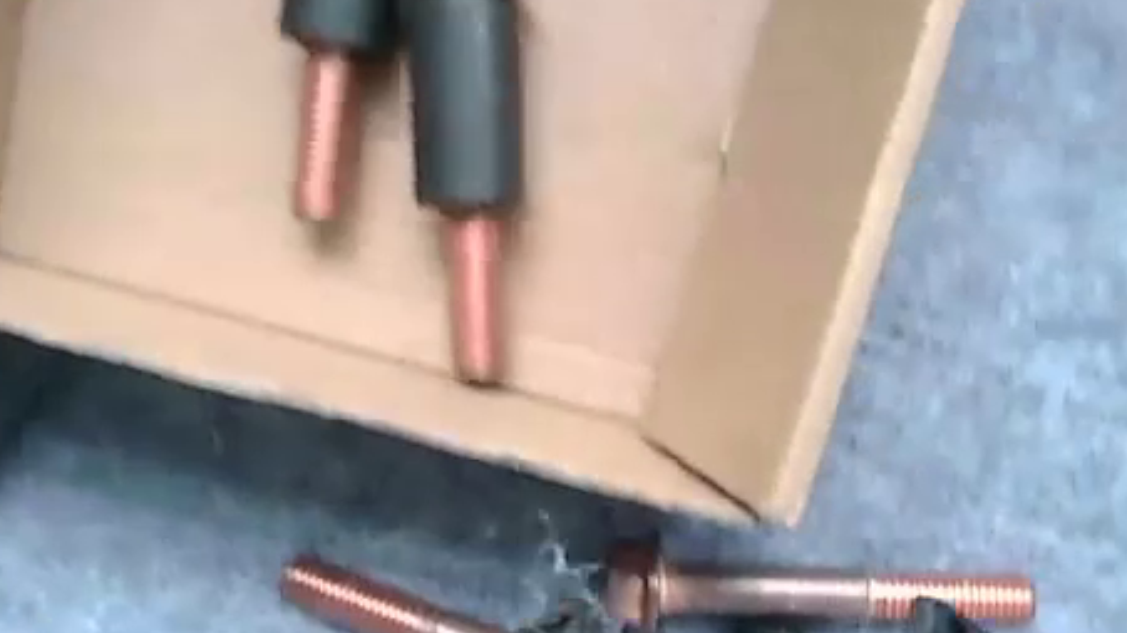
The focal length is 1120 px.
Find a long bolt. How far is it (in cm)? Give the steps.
Position in the image: (646, 587)
Edge pixels: (609, 585), (1031, 585)
Size in the image = 1031 - 609 = 422 px
Real size ≈ 7.3 cm
Depth = focal length * real size / size in the image = 1120 * 7.3 / 422 = 19.4 cm
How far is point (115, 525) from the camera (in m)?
0.20
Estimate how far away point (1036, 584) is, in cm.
19.8
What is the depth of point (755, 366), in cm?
15.4
